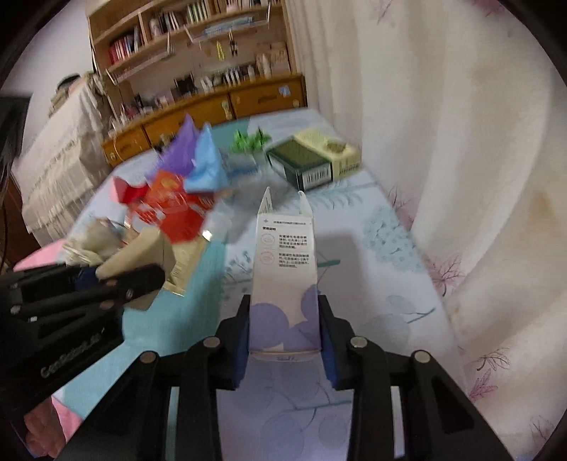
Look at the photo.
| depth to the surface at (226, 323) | 3.5 in |
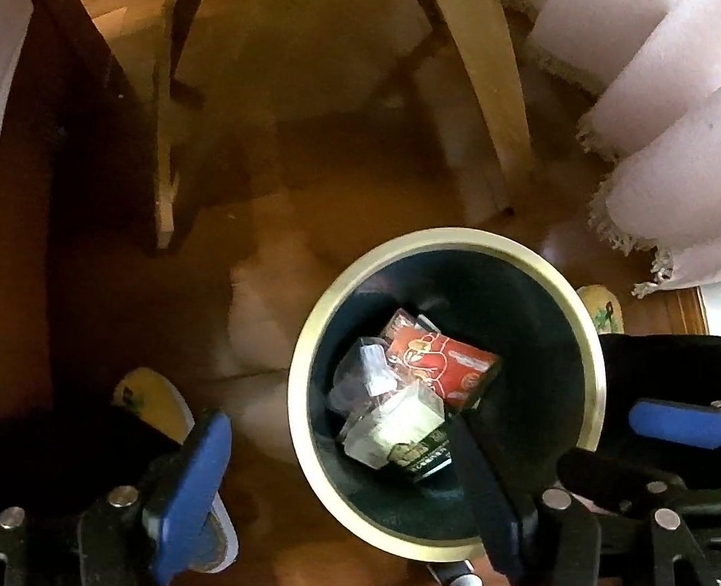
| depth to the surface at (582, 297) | 20.5 in |
